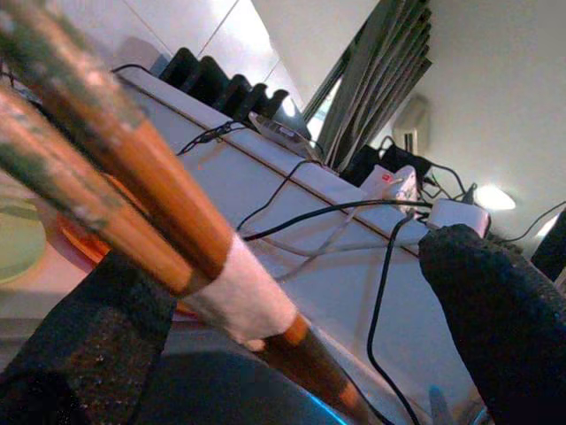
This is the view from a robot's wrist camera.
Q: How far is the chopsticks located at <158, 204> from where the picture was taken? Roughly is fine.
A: About 2 in.
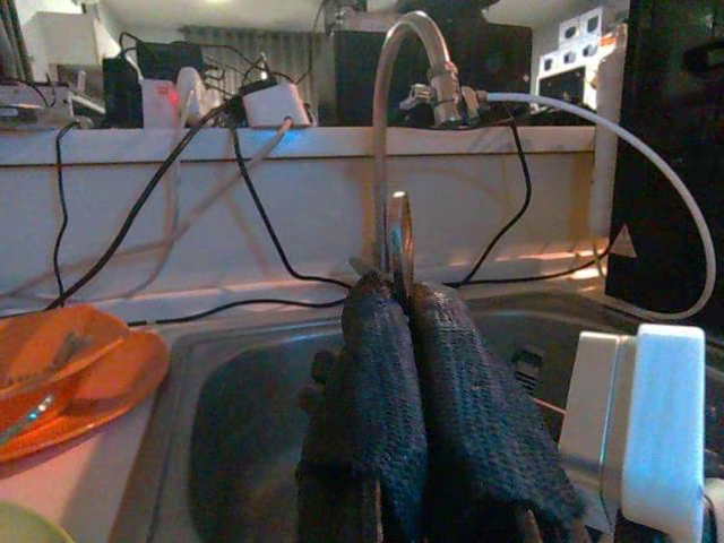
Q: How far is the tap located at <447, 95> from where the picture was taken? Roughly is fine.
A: About 15 in.
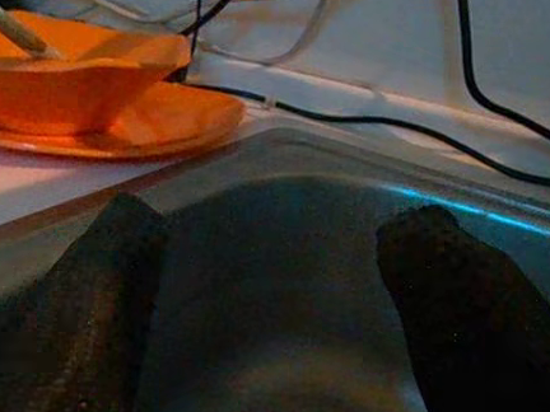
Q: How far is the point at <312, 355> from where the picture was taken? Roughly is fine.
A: About 15 in.
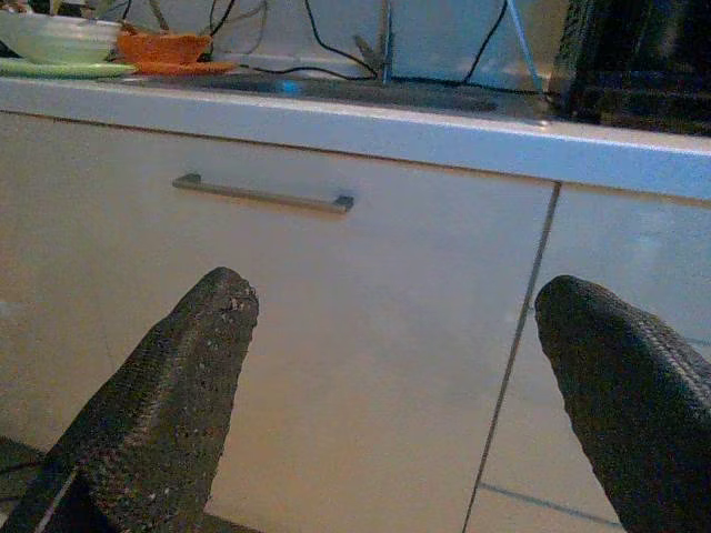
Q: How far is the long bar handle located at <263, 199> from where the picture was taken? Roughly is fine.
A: About 18 in.
